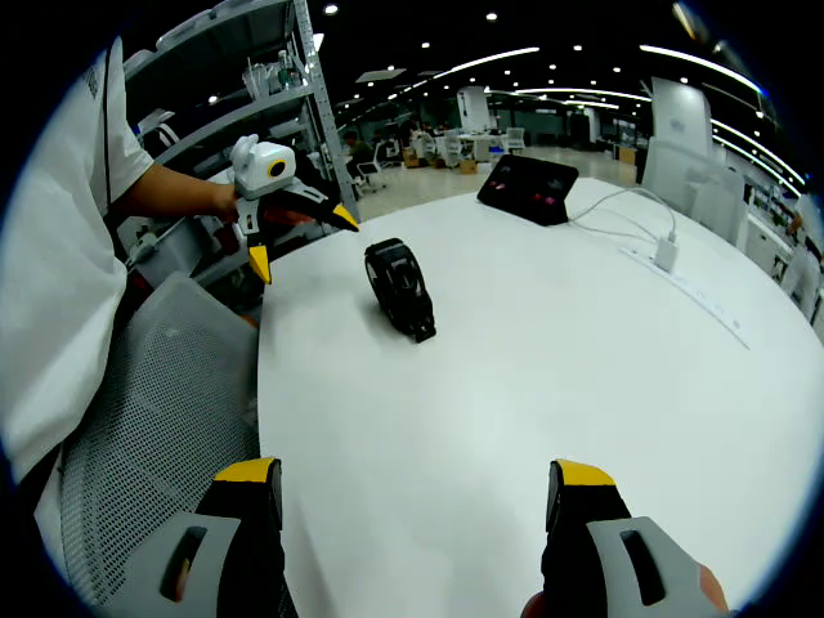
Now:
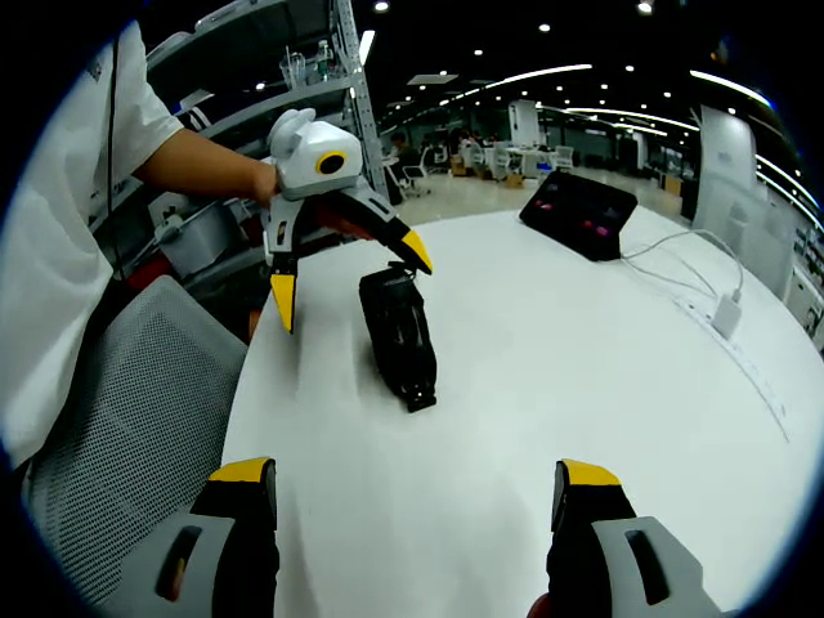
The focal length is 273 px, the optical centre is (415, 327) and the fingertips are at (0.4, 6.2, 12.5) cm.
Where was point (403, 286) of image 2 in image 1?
[402, 248]
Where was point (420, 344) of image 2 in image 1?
[418, 290]
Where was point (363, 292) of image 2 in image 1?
[369, 259]
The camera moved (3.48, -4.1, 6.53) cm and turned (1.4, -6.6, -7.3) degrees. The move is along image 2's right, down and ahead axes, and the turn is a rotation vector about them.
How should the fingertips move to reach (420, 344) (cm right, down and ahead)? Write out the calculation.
Same point in image 1: (418, 290)
Lens distortion: small
Without the rotation = (418, 290) rotated by (-1.4, 6.6, 7.3) degrees = (454, 299)
Parallax in y = 299 - 344 = -45 px
Pixels from centre = 299 - 327 = -28 px
Depth = (focal length × move down - pixels from centre × move ahead) / parallax = (273 × (-4.1) - (-28) × 6.53) / (-45) = (-1119.3 - (-182.84)) / (-45) = -936.46 / (-45) = 20.8 cm
Right of the camera = (x - centre x) × depth / focal length = (420 - 415) × 20.8 / 273 = 0.4 cm
Down from the camera = (y - centre y) × depth / focal length = (344 - 327) × 20.8 / 273 = 1.3 cm
Offset = (right, down, depth) - fingertips = (0.4, 1.3, 20.8) - (0.4, 6.2, 12.5) = (0.0, -4.9, 8.3) cm
Between the fingers? no
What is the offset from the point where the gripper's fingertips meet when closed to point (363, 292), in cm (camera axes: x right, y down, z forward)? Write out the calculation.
Same point in image 1: (369, 259)
Lens distortion: small
Without the rotation = (369, 259) rotated by (-1.4, 6.6, 7.3) degrees = (409, 264)
Parallax in x = 409 - 363 = 46 px
Pixels from centre = 409 - 415 = -6 px
Depth = (focal length × move right - pixels from centre × move ahead) / parallax = (273 × 3.48 - (-6) × 6.53) / 46 = (950.04 - (-39.18)) / 46 = 989.22 / 46 = 21.5 cm
Right of the camera = (x - centre x) × depth / focal length = (363 - 415) × 21.5 / 273 = -4.1 cm
Down from the camera = (y - centre y) × depth / focal length = (292 - 327) × 21.5 / 273 = -2.8 cm
Offset = (right, down, depth) - fingertips = (-4.1, -2.8, 21.5) - (0.4, 6.2, 12.5) = (-4.5, -9.0, 9.0) cm
Between the fingers? no
